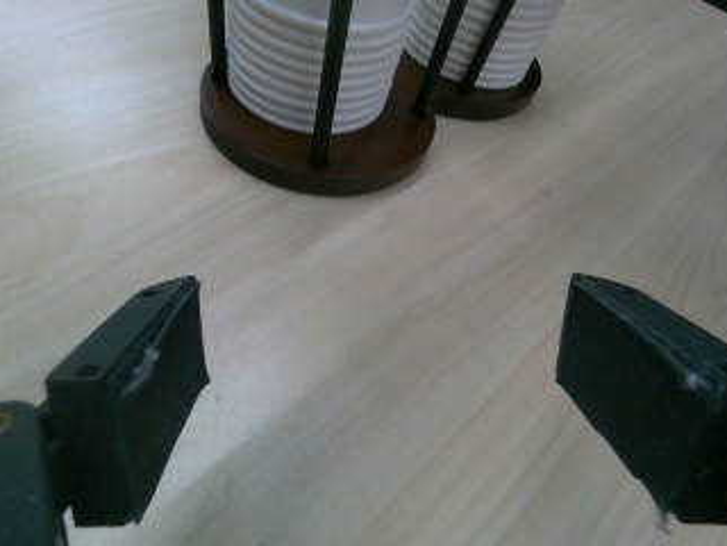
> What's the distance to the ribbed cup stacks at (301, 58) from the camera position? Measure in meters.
Roughly 0.177m.
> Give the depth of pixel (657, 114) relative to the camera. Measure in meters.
It's about 0.316m away.
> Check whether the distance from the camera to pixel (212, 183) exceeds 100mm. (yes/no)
Yes.
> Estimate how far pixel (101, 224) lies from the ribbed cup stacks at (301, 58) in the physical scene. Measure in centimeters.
About 9.3cm apart.
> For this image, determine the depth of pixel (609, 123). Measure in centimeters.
I'd estimate 29.3cm.
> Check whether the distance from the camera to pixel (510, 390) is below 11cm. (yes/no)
No.
